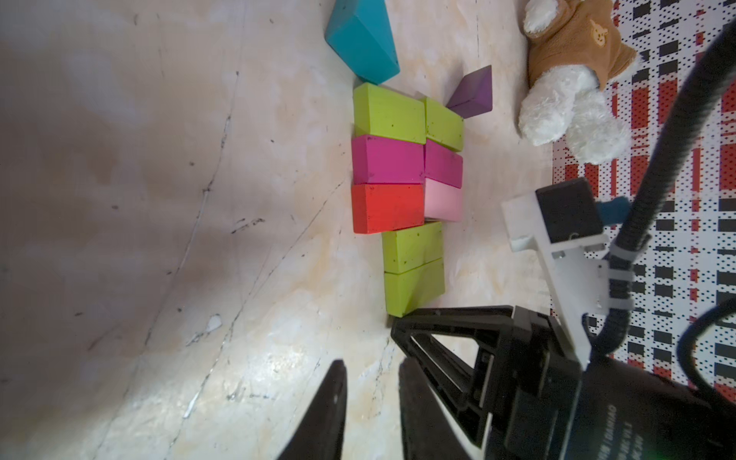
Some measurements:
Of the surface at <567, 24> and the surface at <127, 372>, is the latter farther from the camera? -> no
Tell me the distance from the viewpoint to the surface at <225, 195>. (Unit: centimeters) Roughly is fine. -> 12 cm
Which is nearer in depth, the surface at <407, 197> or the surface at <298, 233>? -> the surface at <298, 233>
